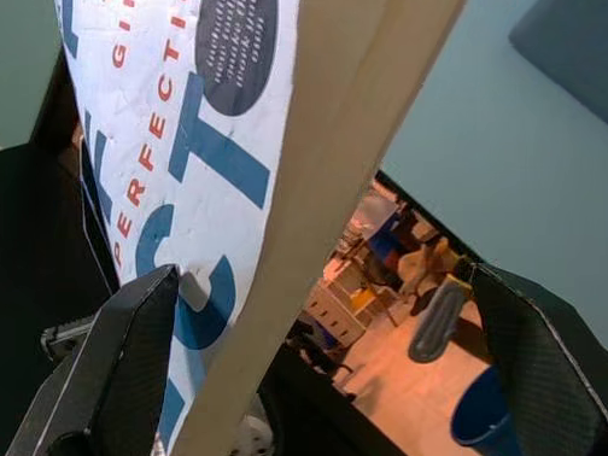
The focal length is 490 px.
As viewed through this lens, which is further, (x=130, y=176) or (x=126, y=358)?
(x=130, y=176)

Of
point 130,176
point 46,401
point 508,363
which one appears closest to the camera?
point 46,401

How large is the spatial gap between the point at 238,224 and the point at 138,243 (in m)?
0.05

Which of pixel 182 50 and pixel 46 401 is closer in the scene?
pixel 46 401

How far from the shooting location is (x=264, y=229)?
3.60 inches

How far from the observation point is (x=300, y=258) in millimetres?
99

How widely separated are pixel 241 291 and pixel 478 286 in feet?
0.17

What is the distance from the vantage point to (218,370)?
0.352ft

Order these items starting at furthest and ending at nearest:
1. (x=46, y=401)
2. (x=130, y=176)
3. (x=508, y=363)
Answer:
(x=130, y=176) → (x=508, y=363) → (x=46, y=401)

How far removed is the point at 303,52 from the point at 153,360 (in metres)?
0.06

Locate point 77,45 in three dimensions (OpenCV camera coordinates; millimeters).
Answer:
(-74, -60, 154)

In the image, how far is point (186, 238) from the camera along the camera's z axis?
0.362 ft

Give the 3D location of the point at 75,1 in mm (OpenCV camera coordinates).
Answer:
(-75, -74, 153)

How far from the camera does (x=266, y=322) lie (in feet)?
0.34

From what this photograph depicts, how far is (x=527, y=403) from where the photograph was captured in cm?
8.8

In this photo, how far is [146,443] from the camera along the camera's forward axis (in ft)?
0.27

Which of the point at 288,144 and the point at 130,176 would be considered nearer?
the point at 288,144

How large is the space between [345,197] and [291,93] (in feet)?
0.08

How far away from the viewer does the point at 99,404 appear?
6.5 centimetres

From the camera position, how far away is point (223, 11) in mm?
93

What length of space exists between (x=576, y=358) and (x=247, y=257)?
0.190ft

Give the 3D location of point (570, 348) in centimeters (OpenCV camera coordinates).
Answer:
(4.1, 1.9, 7.7)

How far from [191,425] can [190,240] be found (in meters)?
0.04
